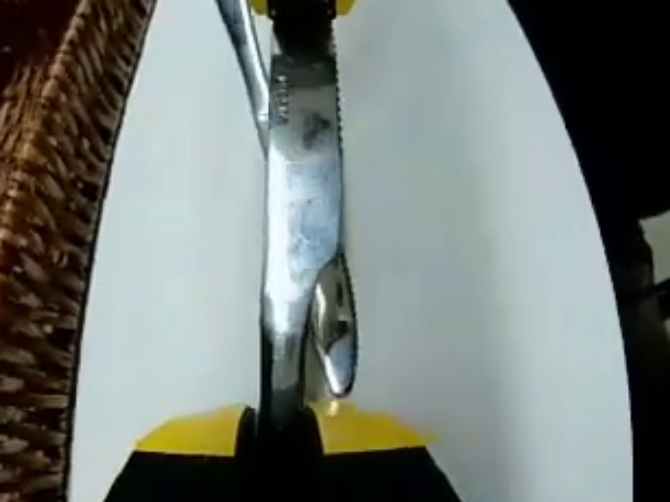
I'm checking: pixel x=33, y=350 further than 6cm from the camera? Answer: yep
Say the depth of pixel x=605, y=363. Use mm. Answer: 141mm
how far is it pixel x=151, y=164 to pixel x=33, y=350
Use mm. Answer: 89mm
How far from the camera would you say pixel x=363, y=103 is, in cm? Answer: 18.5cm
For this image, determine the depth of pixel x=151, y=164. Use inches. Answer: 6.9in
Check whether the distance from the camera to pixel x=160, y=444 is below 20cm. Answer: yep
